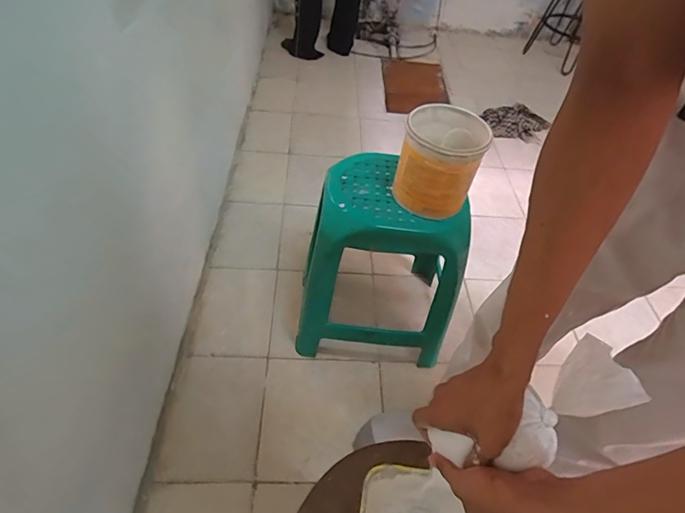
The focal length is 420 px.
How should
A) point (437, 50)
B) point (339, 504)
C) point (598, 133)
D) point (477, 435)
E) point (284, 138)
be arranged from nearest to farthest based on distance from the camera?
point (598, 133), point (477, 435), point (339, 504), point (284, 138), point (437, 50)

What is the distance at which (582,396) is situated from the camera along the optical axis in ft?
1.332

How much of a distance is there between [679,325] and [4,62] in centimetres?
101.2

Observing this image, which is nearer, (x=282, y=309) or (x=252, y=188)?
(x=282, y=309)

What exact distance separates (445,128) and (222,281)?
2.709 feet

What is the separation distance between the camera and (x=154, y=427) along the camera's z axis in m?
1.010

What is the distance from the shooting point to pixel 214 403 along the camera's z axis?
1060mm

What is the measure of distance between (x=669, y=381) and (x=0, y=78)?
1.049m

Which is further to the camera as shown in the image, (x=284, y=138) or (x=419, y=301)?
(x=284, y=138)

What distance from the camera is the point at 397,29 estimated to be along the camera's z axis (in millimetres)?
2623

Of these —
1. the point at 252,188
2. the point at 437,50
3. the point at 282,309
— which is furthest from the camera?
the point at 437,50

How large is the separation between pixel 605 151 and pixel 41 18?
0.723 m

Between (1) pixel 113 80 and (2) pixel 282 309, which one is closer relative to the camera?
(1) pixel 113 80

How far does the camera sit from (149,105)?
1160 millimetres

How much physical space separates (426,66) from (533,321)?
2431mm

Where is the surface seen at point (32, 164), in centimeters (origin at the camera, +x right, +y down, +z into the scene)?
(-71.6, -21.2, 97.3)

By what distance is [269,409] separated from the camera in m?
1.061

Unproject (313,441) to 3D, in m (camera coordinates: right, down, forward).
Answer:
(-0.070, 0.447, 1.019)

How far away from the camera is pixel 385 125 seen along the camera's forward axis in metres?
1.984

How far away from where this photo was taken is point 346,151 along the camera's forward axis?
1.903 metres

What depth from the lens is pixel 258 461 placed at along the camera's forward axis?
0.978 metres

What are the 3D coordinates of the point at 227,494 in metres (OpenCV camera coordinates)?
(-0.251, 0.522, 0.921)

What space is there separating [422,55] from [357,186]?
2.006m
